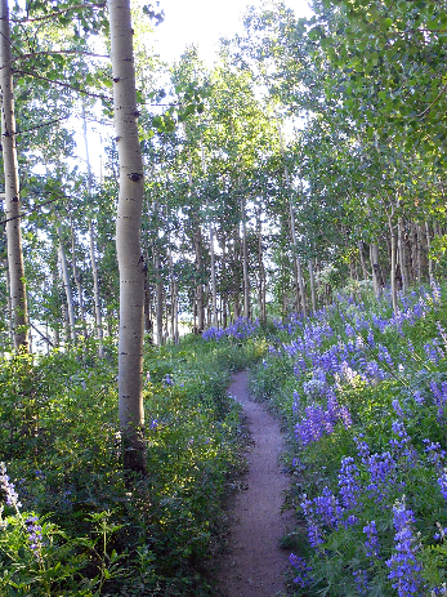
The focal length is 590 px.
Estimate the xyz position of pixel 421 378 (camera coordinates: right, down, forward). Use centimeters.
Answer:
(214, 88, 649)

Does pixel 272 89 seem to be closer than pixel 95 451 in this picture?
No

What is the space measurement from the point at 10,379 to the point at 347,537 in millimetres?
2990

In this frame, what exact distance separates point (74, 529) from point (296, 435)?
4.71m

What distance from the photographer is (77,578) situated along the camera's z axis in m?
3.83

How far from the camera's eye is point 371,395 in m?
7.02

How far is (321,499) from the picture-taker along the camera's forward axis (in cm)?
452

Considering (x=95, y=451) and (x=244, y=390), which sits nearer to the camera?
(x=95, y=451)

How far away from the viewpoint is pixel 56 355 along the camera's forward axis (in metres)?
5.65

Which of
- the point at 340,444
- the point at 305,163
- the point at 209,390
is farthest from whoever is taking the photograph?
the point at 305,163

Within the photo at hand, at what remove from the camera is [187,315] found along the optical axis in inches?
1881

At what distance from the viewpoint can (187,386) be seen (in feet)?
36.5

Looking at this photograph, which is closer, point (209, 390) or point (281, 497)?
point (281, 497)

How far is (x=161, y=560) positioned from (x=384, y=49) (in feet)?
14.6

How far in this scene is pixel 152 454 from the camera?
567 centimetres

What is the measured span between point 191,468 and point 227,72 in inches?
847

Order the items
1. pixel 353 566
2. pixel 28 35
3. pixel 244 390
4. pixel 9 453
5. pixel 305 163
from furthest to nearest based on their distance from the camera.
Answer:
pixel 305 163 → pixel 244 390 → pixel 28 35 → pixel 9 453 → pixel 353 566

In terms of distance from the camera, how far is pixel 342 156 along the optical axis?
12.6 meters

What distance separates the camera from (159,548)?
15.1 ft

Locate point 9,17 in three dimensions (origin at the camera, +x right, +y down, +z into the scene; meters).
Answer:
(-2.63, -3.42, 7.39)

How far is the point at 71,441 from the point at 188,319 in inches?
1554

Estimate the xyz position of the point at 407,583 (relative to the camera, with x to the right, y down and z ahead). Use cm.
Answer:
(95, 147, 301)

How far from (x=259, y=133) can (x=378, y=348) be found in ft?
51.2
